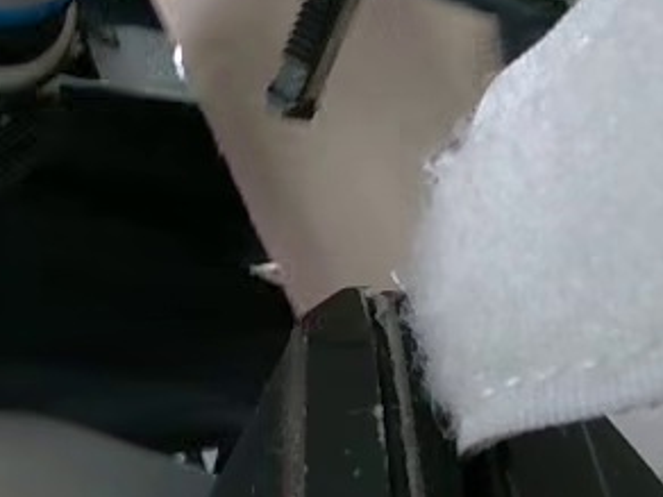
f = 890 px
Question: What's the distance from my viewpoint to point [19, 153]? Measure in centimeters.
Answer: 35.6 centimeters

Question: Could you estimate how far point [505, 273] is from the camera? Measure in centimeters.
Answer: 6.6 centimeters

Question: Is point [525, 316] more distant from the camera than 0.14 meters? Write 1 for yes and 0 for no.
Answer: 0

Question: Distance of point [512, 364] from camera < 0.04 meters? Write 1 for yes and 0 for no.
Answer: 0

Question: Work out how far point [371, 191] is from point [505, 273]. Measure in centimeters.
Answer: 20.7 centimeters

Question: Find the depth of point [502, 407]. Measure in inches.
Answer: 2.6 inches

